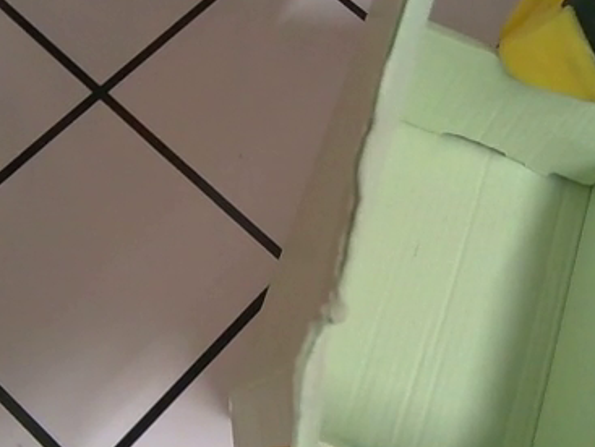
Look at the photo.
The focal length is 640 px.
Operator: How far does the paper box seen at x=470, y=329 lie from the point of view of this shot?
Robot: Roughly 0.231 m from the viewpoint.
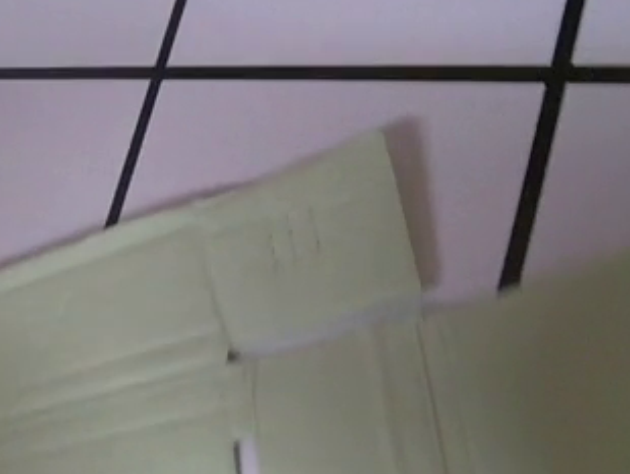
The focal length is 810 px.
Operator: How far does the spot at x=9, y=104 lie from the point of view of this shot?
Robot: Roughly 0.235 m from the viewpoint.
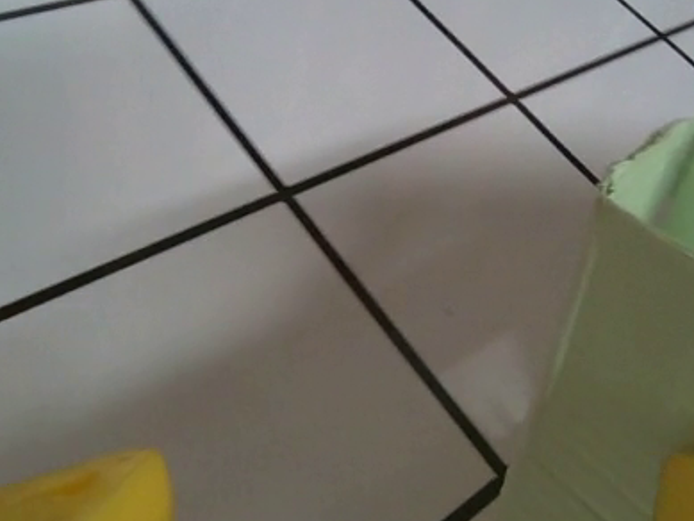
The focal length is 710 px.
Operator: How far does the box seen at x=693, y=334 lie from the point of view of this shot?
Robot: Roughly 0.085 m from the viewpoint.
